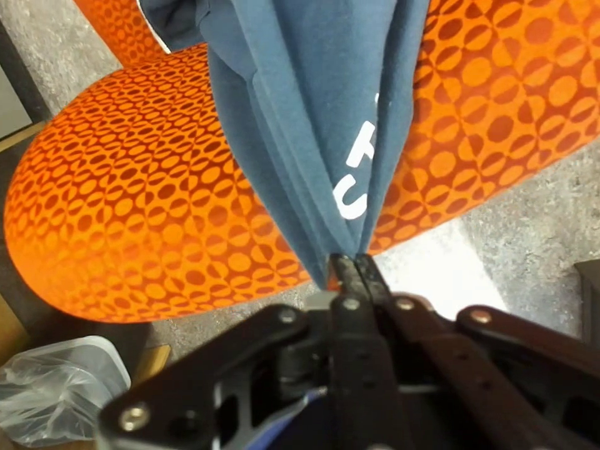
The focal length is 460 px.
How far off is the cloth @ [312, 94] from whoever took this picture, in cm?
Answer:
~18.9 centimetres
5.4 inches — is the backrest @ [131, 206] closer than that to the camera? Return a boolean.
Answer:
false
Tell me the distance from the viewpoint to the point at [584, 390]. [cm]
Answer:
~10.4 centimetres
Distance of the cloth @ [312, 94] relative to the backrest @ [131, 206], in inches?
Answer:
~5.8 inches
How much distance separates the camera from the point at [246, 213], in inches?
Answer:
~9.9 inches
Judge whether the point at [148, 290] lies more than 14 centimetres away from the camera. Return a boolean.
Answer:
true
